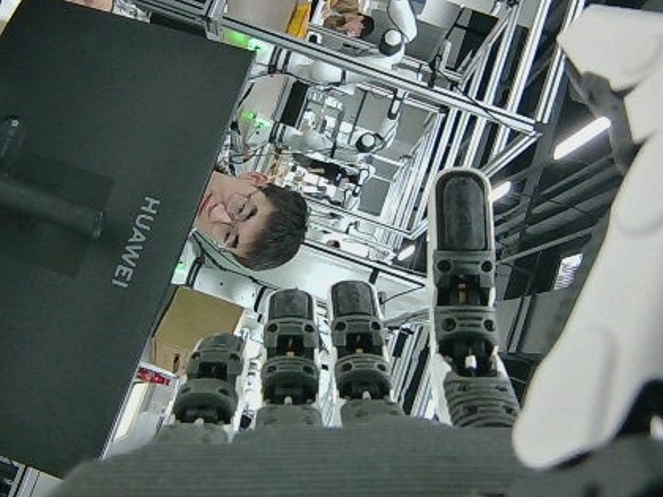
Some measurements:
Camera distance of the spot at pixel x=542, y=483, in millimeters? It's about 95 millimeters away.
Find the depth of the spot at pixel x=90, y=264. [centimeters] Close to 80 centimeters.
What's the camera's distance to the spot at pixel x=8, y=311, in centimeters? Roughly 79 centimeters.
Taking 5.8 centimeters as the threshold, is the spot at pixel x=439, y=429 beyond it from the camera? yes
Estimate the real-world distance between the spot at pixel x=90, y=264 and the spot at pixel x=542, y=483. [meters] 0.77 meters or so.
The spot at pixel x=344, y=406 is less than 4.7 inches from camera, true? no
